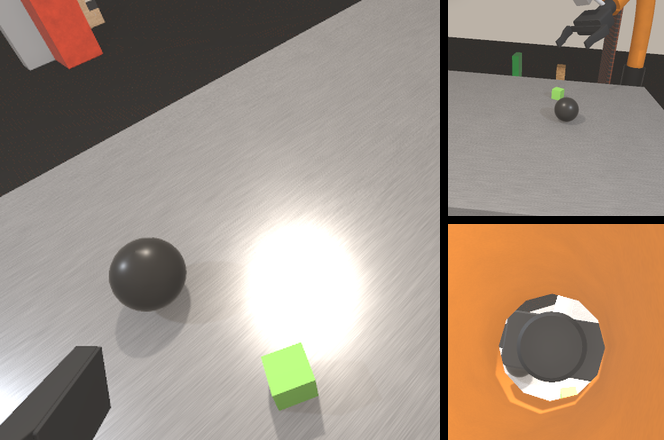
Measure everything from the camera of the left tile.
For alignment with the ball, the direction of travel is left.
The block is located 12.3cm from the end effector's fingertips.
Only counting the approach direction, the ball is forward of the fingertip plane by 14.9cm.
